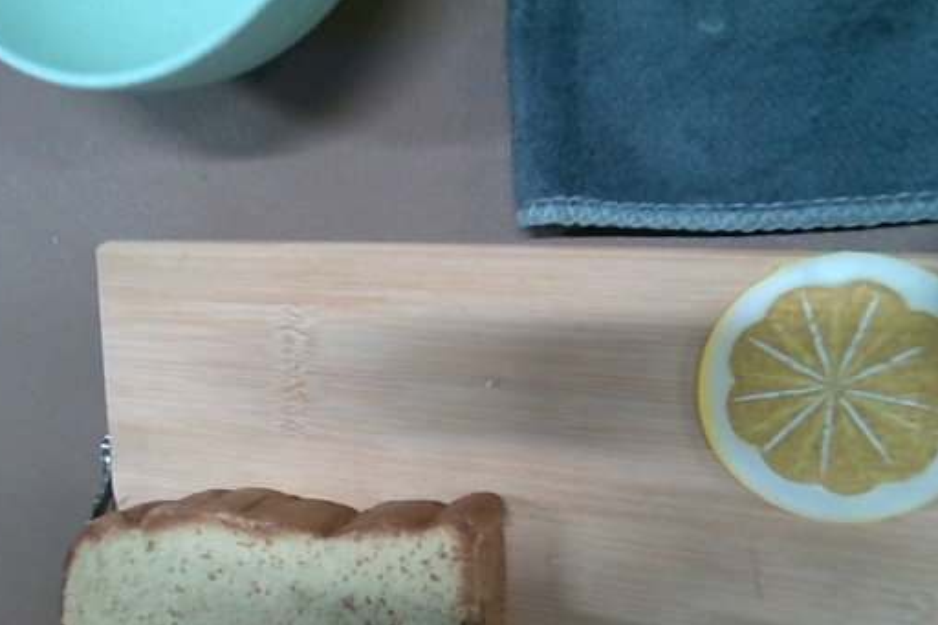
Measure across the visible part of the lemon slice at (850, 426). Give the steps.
True span: about 5.8 cm
Opposite edges: (850, 253), (850, 521)
Apparent span = 521 - 253 = 268 px
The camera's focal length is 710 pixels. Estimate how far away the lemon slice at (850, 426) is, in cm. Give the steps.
Depth = focal length * true span / apparent span = 710 * 5.8 / 268 = 15.4 cm
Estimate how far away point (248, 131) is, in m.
0.204
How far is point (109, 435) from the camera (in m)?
0.226
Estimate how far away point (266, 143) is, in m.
0.203
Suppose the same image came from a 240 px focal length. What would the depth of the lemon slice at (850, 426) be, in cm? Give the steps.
Depth = focal length * true span / apparent span = 240 * 5.8 / 268 = 5.2 cm
